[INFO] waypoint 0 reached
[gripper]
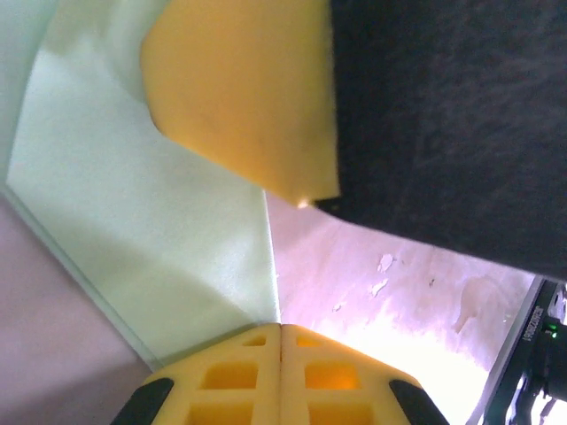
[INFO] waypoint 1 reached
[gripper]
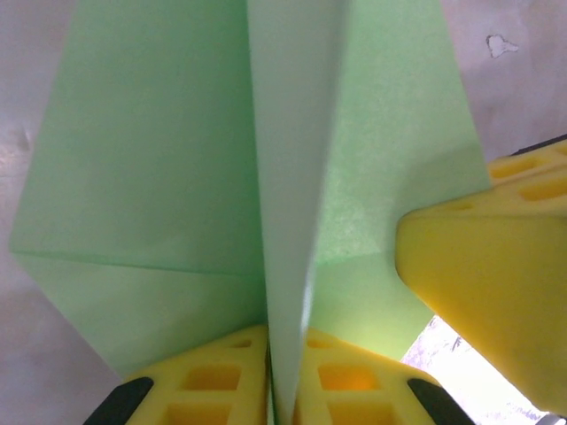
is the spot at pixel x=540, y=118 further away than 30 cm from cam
Nope
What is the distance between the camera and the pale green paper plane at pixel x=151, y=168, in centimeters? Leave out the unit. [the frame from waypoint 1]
7.2
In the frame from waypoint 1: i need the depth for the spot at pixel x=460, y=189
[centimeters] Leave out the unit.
8.2
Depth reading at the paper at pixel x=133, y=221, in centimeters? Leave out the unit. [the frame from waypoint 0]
6.7
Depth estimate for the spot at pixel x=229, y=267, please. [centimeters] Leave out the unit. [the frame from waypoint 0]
8.4
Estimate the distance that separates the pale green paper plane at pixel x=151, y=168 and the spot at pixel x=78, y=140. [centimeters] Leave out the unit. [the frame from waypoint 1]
1.4
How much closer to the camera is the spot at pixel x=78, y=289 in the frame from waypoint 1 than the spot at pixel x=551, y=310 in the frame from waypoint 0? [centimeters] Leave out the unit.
24.1
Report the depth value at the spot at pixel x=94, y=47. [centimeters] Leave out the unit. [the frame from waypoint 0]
5.9
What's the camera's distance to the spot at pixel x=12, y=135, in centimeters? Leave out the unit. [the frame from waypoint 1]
6.3
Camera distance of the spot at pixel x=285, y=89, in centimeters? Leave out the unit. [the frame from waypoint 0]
3.5
